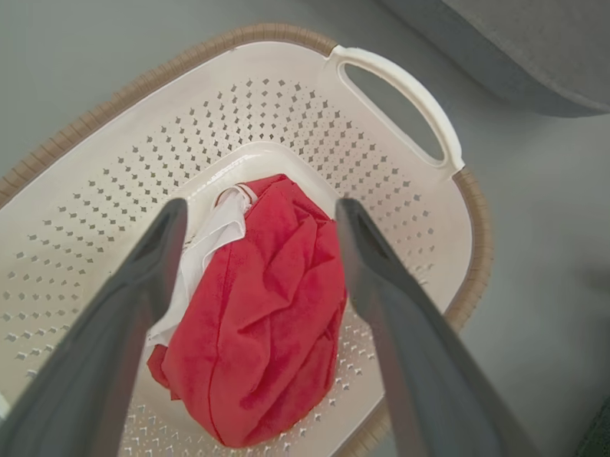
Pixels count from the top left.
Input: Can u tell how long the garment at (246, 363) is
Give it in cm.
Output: 17.7cm
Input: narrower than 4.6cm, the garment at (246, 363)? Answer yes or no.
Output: no
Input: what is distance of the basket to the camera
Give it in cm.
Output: 31.6cm
